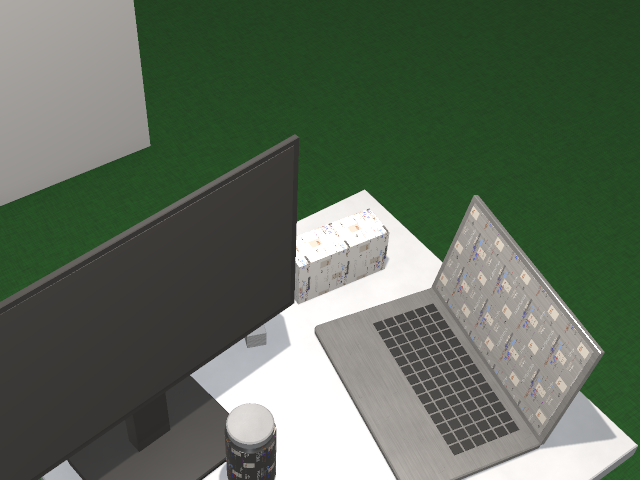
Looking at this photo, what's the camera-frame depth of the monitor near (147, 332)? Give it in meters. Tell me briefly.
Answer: I'd say 1.19 m.
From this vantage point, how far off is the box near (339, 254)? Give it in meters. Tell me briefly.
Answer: 1.54 m, roughly.
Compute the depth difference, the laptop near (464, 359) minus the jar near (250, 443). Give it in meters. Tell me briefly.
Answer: The laptop near (464, 359) is 0.25 m farther back.
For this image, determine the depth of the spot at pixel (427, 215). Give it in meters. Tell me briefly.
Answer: 2.81 m from the camera.
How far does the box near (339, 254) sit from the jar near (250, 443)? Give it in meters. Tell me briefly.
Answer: Roughly 0.41 m in a straight line.
